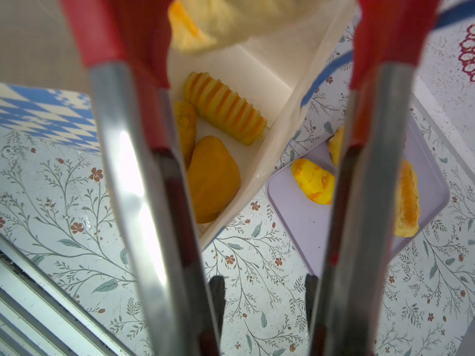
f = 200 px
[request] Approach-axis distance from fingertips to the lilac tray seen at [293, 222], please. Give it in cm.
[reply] That'd be 23.3 cm.
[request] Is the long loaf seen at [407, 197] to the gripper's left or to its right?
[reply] Right for the long loaf seen at [407, 197].
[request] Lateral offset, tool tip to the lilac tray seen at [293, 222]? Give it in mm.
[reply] That's 56 mm to the right.
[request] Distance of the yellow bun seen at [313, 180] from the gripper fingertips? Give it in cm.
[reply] About 27.4 cm from the yellow bun seen at [313, 180].
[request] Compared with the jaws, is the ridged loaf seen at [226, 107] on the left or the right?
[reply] Left, I think.
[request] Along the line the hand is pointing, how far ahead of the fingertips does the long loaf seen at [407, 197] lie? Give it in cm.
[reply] Roughly 26.3 cm ahead of the tips.
